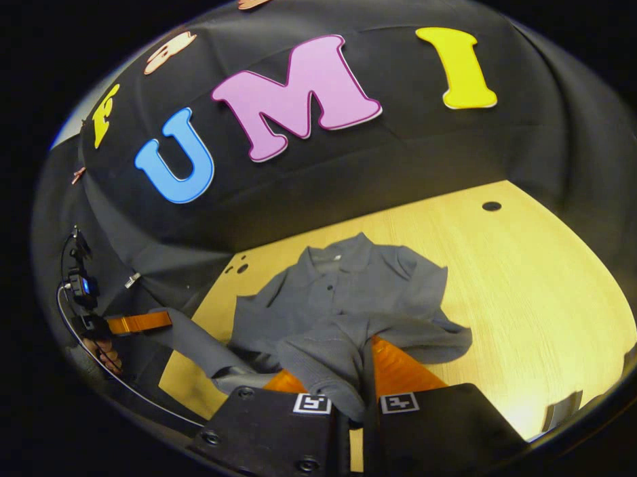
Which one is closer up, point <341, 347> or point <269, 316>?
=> point <341, 347>
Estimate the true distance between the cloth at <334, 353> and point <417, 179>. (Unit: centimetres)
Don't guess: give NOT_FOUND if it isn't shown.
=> about 59.9 cm
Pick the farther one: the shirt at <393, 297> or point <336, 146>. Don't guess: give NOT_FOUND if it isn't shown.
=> point <336, 146>
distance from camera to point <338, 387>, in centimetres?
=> about 7.3 cm
